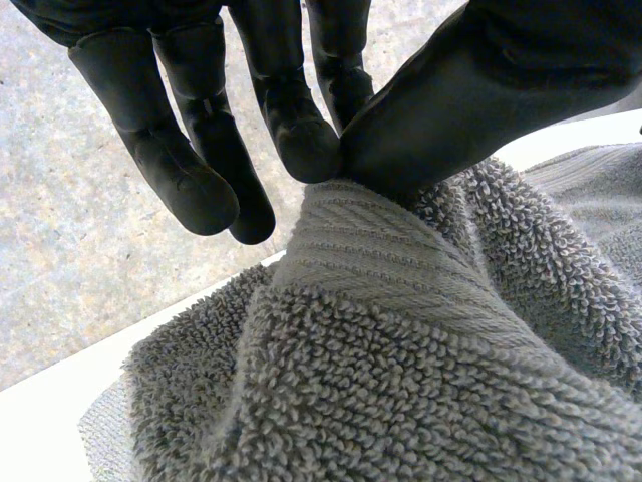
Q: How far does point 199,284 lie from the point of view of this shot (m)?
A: 0.644m
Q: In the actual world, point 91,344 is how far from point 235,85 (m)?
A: 0.461m
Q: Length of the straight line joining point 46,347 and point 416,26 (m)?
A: 0.857m
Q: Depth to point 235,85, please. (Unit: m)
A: 0.644m
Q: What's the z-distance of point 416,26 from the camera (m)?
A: 0.783m
